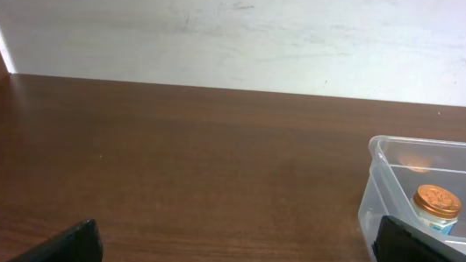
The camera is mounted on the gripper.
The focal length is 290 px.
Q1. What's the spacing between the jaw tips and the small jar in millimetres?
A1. It's 276mm.

